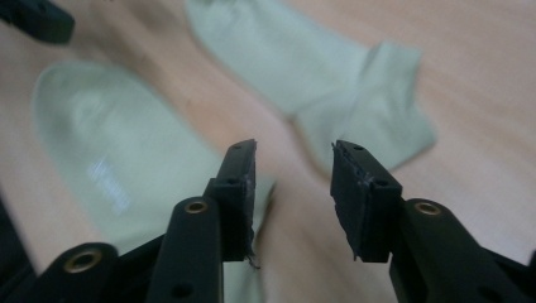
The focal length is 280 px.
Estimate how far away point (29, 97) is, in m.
0.20
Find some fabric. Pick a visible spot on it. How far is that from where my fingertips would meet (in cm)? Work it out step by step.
Where the fingertips would meet: at (289, 172), depth ≈ 11.2 cm
Fabric: at (338, 85), depth ≈ 18.0 cm
Forward = object depth - fingertip depth = 18.0 - 11.2 = 6.8 cm
Right of the fingertips ≈ 3.8 cm
Down from the fingertips ≈ -5.2 cm
Total distance = sqrt(forward^2 + right^2 + down^2) = sqrt(6.8^2 + 3.8^2 + (-5.2)^2) = 9.4 cm
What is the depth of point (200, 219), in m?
0.07
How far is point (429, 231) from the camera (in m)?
0.06
